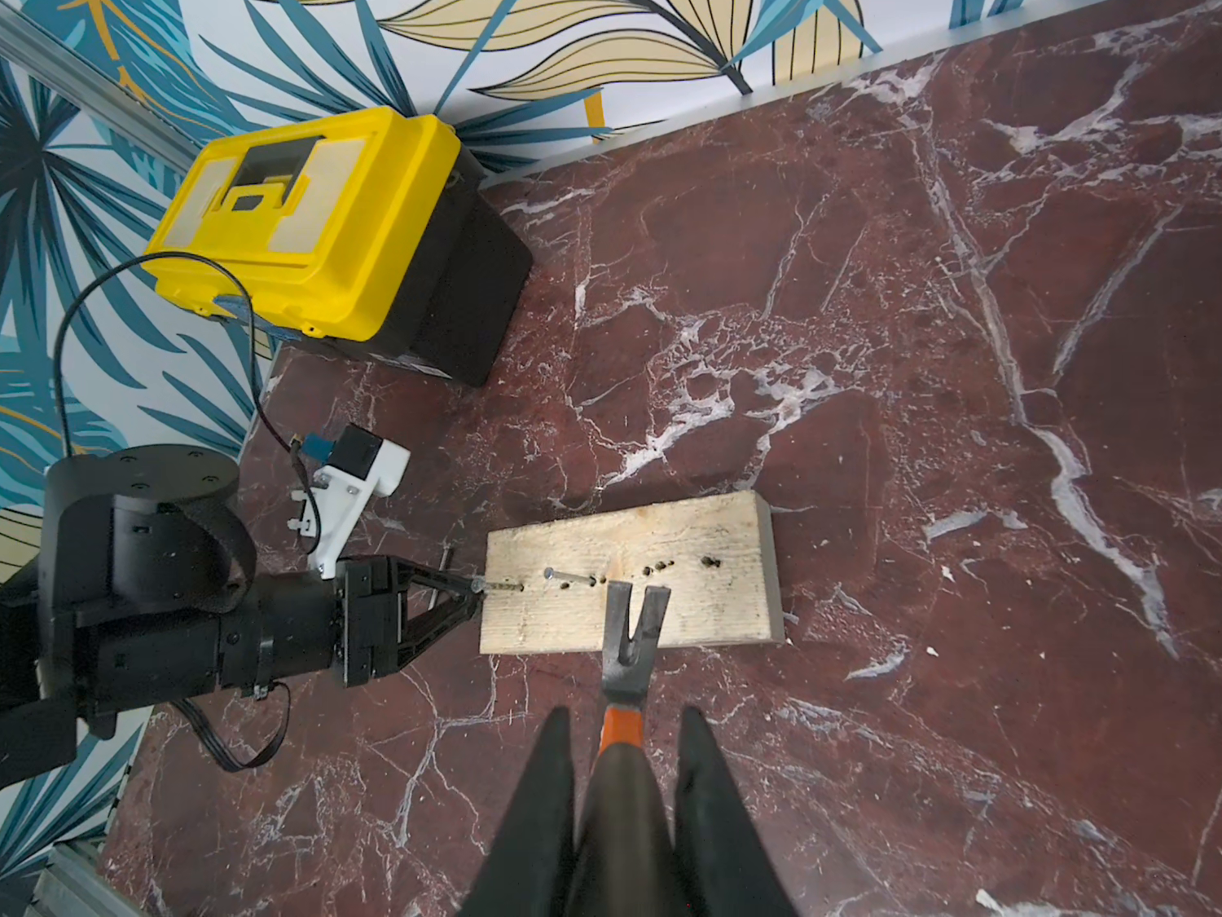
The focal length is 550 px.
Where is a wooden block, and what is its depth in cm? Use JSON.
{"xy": [724, 609], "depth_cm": 31.4}
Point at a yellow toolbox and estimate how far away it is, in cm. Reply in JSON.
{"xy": [338, 209], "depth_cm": 38.9}
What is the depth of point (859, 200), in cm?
40.7
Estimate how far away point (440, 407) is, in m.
0.54
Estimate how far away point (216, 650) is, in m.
0.29
